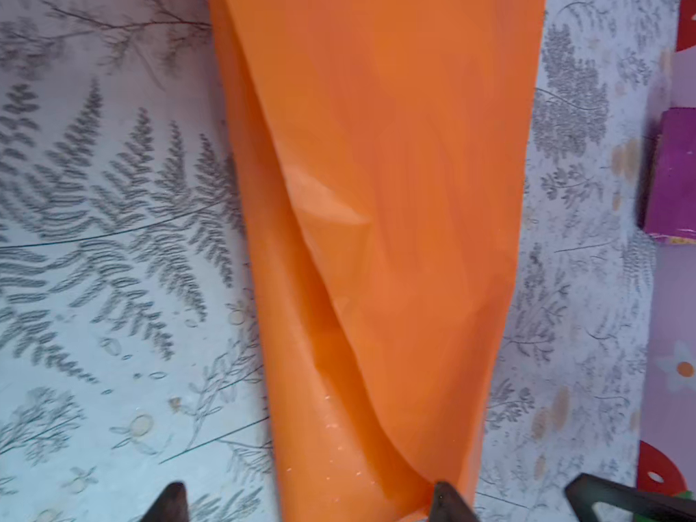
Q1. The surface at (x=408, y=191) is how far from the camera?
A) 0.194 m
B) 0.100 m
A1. A)

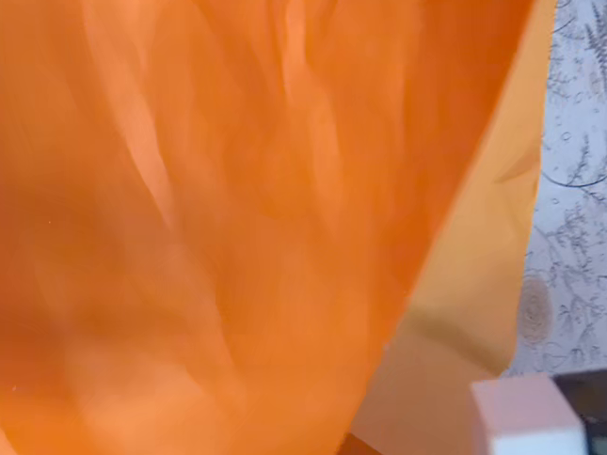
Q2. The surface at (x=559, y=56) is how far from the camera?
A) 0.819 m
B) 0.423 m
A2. B)

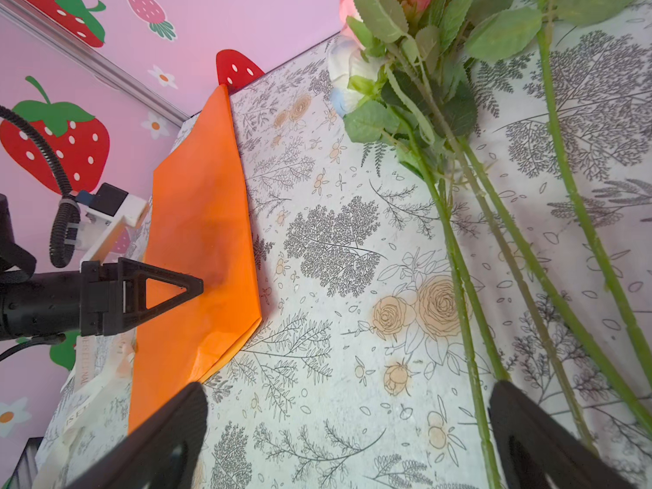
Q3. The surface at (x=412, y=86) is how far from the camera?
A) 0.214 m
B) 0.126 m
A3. A)

